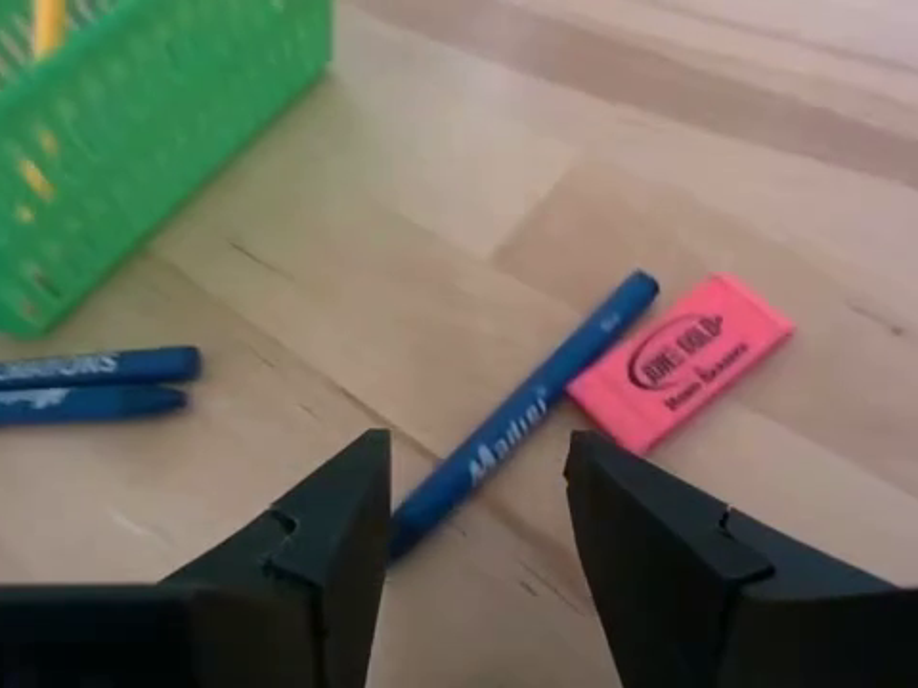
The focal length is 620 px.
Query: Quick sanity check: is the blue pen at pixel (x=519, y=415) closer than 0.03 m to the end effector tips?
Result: Yes
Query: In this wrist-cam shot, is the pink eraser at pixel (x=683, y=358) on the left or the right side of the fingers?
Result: Right
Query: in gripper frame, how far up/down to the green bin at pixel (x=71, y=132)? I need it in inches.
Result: 2.1 in up
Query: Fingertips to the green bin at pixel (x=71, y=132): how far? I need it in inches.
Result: Approximately 4.5 in
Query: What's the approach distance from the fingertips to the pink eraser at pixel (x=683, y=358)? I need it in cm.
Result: Approximately 2.2 cm
